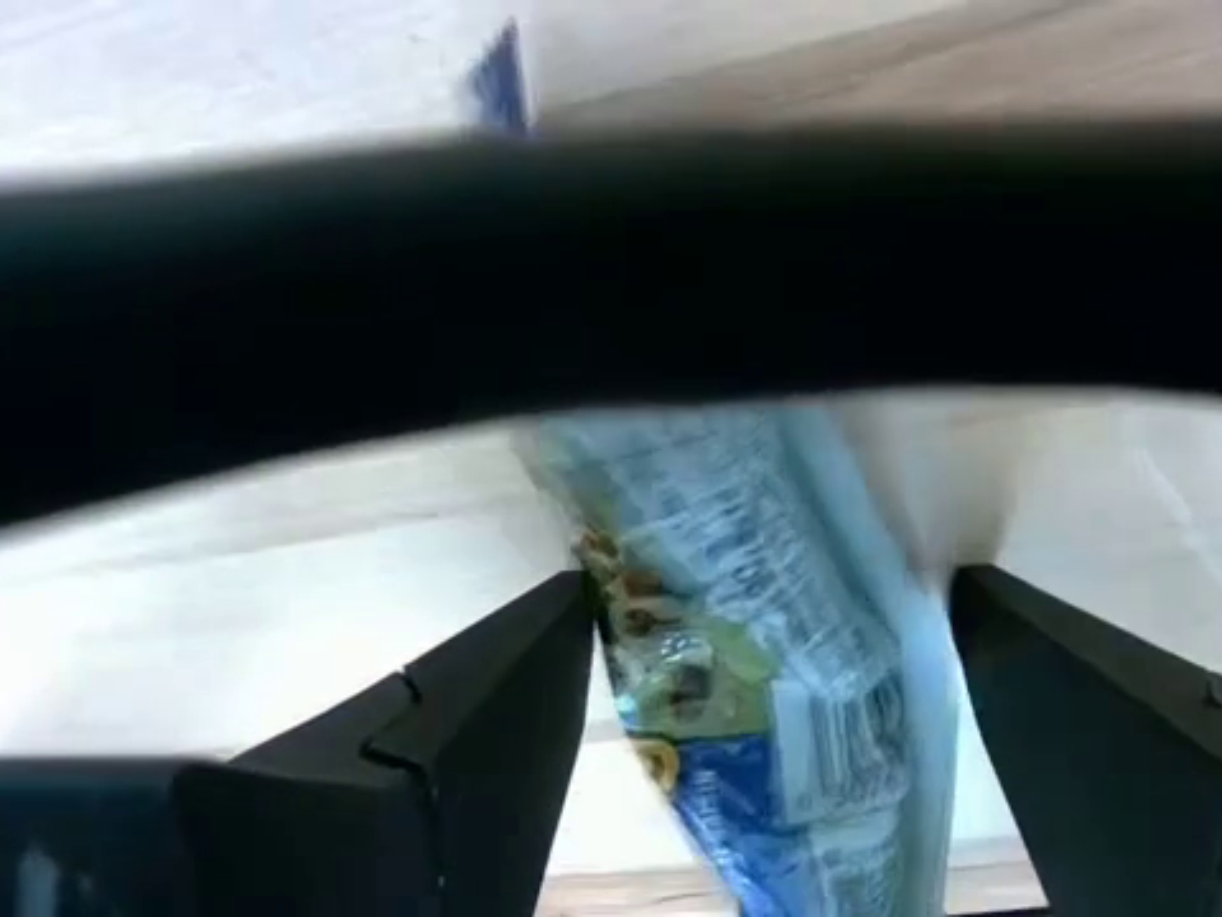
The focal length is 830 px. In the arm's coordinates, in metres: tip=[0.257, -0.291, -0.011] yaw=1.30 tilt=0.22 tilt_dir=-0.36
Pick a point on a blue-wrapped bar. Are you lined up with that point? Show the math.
Blue-wrapped bar: pixel (754, 635)
Spot straight below the gripper: (784, 609)
Error right in the image ≈ -0.004 m
Error up in the image ≈ 0.000 m
Image right, in the arm's axes = (cos(yaw), sin(yaw)) = (cos(1.30), sin(1.30)) = (0.267, 0.964)
Image up, in the arm's axes = (-sin(yaw), cos(yaw)) = (-0.964, 0.267)
Move = error right × image right + error up × image up = -0.004 × (0.267, 0.964) + 0.000 × (-0.964, 0.267) = (-0.001, -0.004) m
New position = tip + move = (0.257, -0.291) + (-0.001, -0.004) = (0.256, -0.295) m
Length of the move = √((-0.001)² + (-0.004)²) = 0.004 m
Lined up (within 0.02 m)? 0.004 < 0.02, so yes
